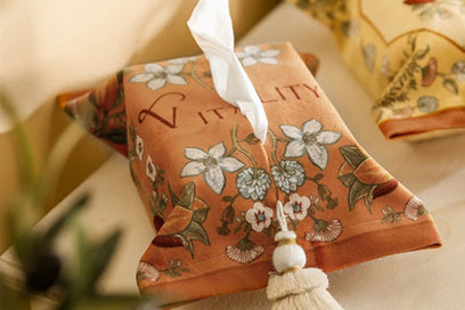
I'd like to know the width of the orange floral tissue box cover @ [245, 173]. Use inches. 6.4 in, roughly.
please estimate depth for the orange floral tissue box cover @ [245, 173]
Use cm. Approximately 78.7 cm.
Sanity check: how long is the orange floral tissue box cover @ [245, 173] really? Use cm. It comes to about 24.7 cm.
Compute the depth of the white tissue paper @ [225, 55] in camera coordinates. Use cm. The depth is 81.1 cm.
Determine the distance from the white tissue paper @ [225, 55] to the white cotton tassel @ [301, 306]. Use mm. About 171 mm, straight-line.
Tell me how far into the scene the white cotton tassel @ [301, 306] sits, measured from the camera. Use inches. About 29.2 in from the camera.
